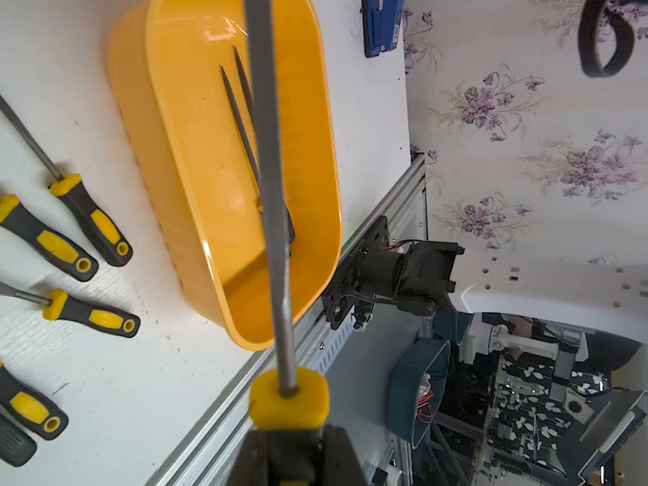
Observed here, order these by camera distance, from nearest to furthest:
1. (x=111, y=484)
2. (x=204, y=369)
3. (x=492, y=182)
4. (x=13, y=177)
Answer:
(x=13, y=177) → (x=111, y=484) → (x=204, y=369) → (x=492, y=182)

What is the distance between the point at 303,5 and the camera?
26.5 cm

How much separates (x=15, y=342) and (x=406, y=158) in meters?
0.609

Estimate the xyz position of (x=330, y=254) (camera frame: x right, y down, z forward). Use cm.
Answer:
(0.6, 1.1, 36.2)

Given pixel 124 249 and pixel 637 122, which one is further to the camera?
pixel 637 122

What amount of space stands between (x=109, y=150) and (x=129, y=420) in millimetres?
184

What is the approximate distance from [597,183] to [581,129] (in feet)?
0.308

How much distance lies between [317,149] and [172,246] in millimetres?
155

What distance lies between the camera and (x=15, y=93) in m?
0.178

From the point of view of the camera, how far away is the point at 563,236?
0.706 m

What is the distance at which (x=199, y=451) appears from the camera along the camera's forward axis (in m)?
0.326

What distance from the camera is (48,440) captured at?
0.214 m

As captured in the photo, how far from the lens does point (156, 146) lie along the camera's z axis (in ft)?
0.667

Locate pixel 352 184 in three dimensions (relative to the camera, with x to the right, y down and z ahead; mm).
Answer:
(38, -77, 509)

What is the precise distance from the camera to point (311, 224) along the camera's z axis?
14.52 inches

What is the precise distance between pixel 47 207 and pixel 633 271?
506 mm

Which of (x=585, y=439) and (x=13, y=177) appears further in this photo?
(x=585, y=439)

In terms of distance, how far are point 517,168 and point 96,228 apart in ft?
2.274

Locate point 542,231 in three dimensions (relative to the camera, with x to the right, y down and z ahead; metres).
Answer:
(0.419, -0.020, 0.720)

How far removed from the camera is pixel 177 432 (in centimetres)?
30.2

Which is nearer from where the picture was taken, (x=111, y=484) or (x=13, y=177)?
(x=13, y=177)

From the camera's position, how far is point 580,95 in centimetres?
58.3

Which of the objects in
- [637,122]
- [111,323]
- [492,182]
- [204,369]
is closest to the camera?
[111,323]
